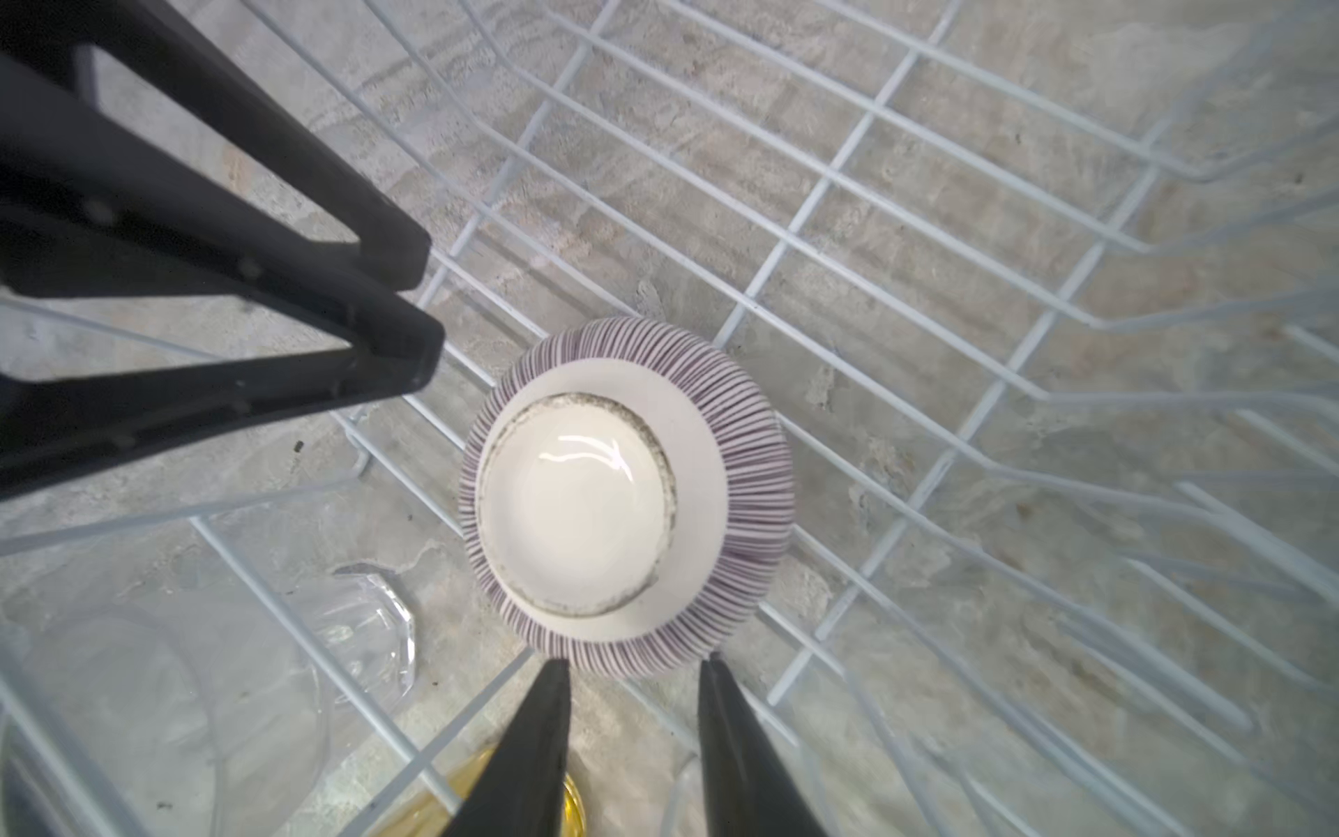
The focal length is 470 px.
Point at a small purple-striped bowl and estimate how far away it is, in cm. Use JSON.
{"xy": [630, 483], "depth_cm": 10.5}
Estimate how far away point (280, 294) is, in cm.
7.2
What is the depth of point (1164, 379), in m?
0.160
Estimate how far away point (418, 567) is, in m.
0.210
